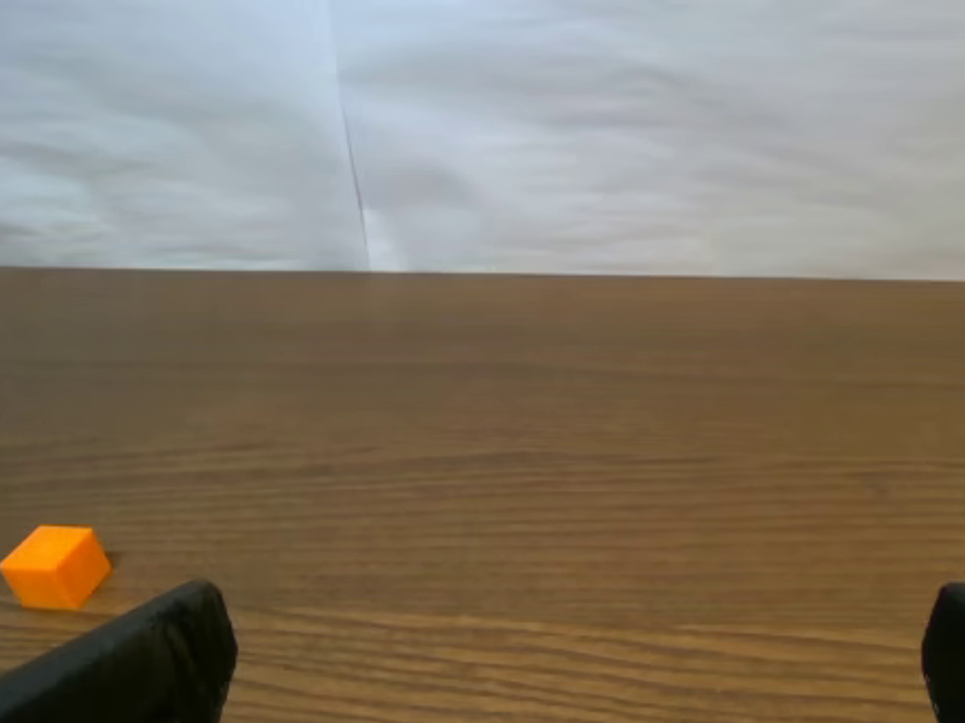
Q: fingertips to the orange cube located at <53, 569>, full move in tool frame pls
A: left: 23.4 centimetres, down: 13.9 centimetres, forward: 16.2 centimetres
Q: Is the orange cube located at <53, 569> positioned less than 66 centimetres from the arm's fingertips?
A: yep
